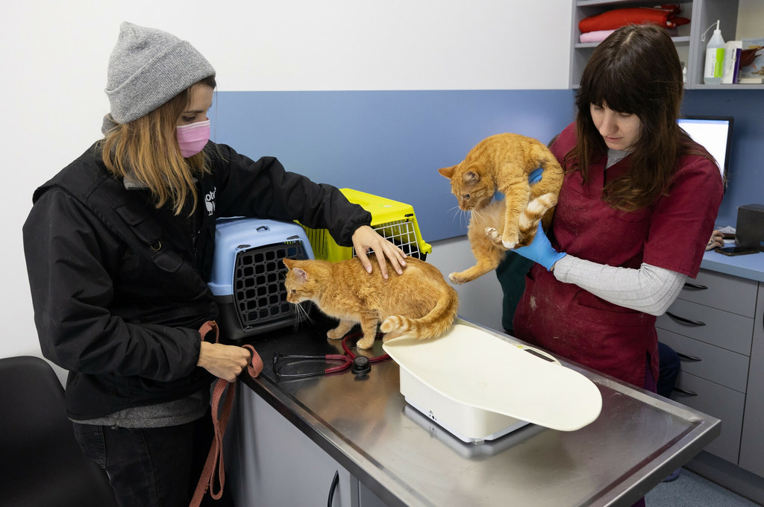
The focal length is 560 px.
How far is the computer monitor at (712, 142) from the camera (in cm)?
281.8
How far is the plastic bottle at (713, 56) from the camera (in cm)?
264.1
